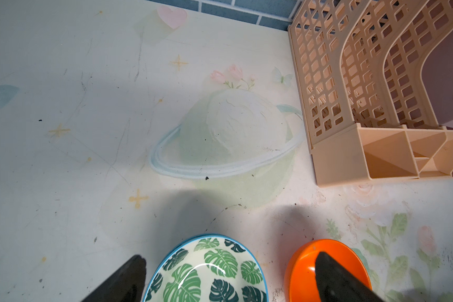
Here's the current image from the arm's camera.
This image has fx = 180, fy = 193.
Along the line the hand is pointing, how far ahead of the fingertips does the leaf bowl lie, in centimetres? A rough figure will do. approx. 7 cm
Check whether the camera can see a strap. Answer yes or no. no
